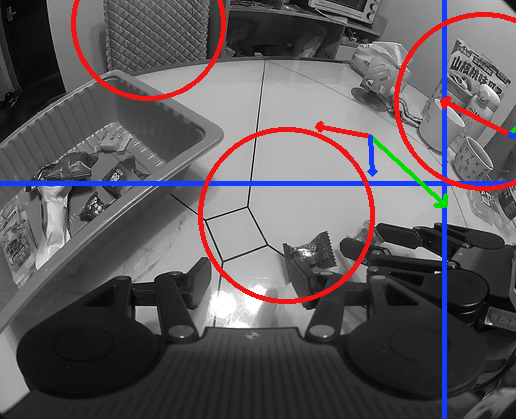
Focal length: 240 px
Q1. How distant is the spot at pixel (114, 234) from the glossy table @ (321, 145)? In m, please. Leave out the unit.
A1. 0.278

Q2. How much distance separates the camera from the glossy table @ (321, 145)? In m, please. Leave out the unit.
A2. 0.319

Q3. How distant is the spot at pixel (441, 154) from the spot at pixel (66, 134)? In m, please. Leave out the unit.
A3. 0.662

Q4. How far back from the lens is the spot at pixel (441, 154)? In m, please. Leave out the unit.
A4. 0.387

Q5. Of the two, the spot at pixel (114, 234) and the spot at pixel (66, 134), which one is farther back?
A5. spot at pixel (66, 134)

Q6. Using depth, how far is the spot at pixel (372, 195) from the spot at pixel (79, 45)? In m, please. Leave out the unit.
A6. 1.342

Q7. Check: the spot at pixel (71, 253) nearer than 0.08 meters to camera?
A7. No

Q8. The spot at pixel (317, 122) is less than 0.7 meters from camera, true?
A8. Yes

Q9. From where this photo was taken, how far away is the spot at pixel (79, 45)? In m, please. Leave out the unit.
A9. 0.744

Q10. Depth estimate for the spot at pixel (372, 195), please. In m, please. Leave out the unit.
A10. 0.280

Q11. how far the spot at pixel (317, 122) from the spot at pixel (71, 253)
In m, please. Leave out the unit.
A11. 0.354

